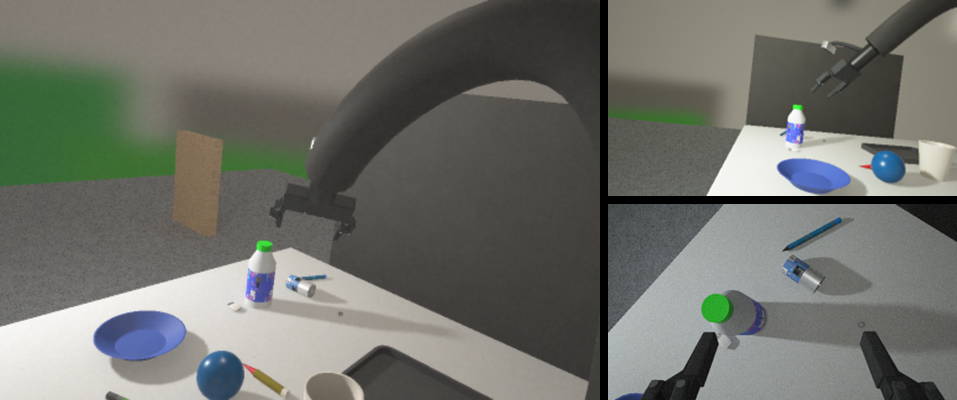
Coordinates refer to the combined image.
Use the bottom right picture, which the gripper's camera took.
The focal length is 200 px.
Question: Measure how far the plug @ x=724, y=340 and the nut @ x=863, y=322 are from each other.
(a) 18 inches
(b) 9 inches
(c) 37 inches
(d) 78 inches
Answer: b

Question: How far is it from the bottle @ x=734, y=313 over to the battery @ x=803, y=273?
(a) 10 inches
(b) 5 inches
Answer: b

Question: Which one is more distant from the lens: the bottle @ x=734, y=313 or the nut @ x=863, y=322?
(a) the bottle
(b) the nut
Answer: b

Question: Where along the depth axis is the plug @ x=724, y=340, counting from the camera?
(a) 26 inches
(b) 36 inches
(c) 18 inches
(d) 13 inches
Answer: d

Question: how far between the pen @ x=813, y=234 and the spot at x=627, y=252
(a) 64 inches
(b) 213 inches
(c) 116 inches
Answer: a

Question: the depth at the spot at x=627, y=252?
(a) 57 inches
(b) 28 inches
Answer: a

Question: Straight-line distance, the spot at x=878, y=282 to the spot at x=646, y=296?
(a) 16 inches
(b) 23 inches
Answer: a

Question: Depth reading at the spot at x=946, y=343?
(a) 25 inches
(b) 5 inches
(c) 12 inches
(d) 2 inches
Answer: c

